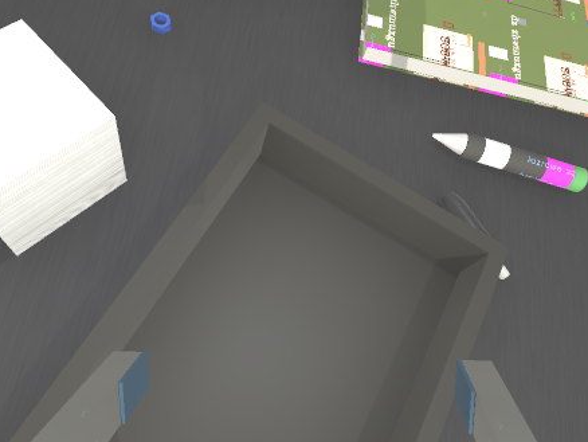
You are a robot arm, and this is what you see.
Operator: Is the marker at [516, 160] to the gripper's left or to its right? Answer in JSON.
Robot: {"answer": "right"}
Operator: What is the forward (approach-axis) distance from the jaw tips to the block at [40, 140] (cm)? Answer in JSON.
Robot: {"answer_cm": 5.9}
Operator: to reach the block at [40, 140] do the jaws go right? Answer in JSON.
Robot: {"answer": false}
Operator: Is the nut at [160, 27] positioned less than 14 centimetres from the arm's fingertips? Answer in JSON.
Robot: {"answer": false}
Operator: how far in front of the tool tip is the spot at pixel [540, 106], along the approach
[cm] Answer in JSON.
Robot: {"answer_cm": 21.5}
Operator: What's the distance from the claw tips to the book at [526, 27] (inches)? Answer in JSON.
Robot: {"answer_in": 11.2}
